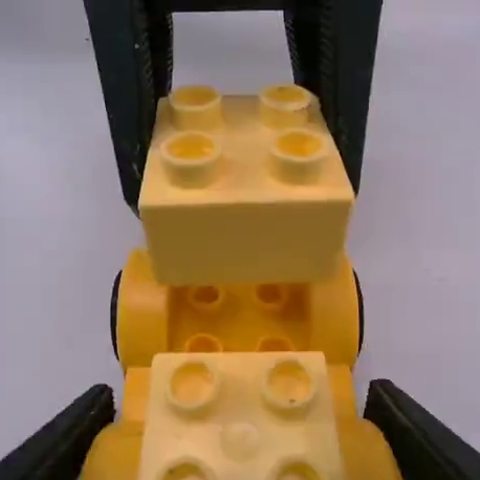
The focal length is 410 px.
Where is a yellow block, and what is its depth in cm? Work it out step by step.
Pixel: (260, 318)
Endpoints: (117, 309), (357, 305)
Span in pixels = √((357 − 117)² + (309 − 305)²) = 240 px
Physical span ≈ 5.3 cm
Distance = focal length × physical span / span in pixels = 410 × 5.3 / 240 = 9.1 cm
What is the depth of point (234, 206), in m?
0.063
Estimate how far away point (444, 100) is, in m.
0.220
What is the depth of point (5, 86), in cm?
22.1
